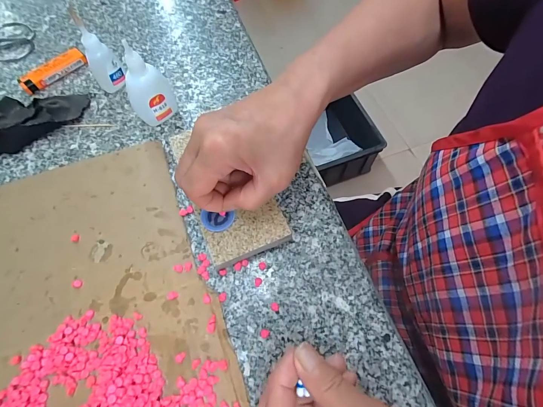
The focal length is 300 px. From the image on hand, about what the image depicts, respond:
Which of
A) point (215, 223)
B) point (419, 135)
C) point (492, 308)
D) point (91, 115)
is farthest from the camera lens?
point (419, 135)

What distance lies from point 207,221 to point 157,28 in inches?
12.39

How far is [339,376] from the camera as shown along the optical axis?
17.7cm

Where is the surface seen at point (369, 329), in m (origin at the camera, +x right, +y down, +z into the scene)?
(0.081, 0.104, 0.246)

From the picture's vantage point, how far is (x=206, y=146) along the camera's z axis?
0.658ft

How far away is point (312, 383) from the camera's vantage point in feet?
0.575

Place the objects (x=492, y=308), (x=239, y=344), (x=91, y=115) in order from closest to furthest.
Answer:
(x=492, y=308), (x=239, y=344), (x=91, y=115)

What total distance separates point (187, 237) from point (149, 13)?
0.351 m

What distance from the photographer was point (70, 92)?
14.32 inches

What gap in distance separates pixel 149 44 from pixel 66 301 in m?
0.330

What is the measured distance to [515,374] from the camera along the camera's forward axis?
0.141m

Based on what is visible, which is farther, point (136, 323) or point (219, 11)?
point (219, 11)

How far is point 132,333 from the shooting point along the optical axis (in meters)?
0.241

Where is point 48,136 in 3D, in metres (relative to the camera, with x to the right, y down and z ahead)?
(-0.250, -0.075, 0.333)

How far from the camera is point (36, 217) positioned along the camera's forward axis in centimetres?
28.8

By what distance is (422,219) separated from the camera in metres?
0.219

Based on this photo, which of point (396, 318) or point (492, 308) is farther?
point (396, 318)

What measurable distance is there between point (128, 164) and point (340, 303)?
9.87 inches

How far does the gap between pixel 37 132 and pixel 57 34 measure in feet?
0.575

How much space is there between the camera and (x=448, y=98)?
43.03 inches

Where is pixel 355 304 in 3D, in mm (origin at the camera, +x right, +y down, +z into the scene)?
(72, 86, 255)

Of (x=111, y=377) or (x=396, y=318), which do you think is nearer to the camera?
(x=111, y=377)

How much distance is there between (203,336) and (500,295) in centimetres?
20.7
